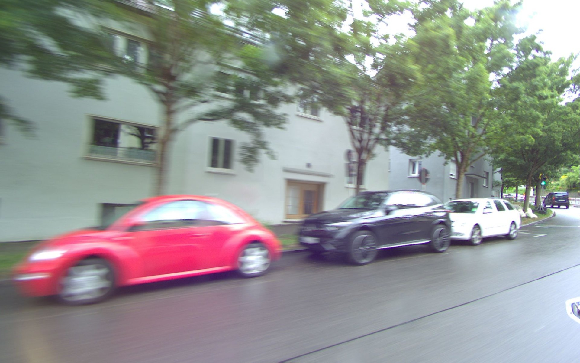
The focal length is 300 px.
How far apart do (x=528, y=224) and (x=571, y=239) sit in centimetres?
622

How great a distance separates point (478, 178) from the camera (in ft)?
80.1

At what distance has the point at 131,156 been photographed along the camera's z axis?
33.3 ft

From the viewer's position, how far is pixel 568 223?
16.0 meters

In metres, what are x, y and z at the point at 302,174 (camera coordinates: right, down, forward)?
(0.50, -0.40, 14.17)

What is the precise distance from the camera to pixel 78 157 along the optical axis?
367 inches

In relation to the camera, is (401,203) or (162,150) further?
(401,203)

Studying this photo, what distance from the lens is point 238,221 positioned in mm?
5483

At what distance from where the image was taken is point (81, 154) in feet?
30.7

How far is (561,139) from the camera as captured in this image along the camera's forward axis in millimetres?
17691

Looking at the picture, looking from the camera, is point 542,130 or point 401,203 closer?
point 401,203

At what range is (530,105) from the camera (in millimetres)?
13394

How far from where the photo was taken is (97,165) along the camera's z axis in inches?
378

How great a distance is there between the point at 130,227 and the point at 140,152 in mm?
6814

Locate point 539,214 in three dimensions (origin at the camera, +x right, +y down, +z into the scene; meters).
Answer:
(17.47, 2.05, 21.04)

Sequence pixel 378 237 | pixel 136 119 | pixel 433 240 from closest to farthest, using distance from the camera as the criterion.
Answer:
pixel 378 237
pixel 433 240
pixel 136 119

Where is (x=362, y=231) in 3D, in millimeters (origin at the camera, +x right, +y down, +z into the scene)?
(1533, 1004, 6541)

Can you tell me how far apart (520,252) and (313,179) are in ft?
28.5

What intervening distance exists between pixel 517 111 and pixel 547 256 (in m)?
10.8

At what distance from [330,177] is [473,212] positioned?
644 cm

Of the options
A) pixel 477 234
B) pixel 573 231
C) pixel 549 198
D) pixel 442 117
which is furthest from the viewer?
pixel 549 198

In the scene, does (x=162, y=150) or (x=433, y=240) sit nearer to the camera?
(x=162, y=150)

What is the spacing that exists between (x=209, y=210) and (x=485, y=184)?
26717mm
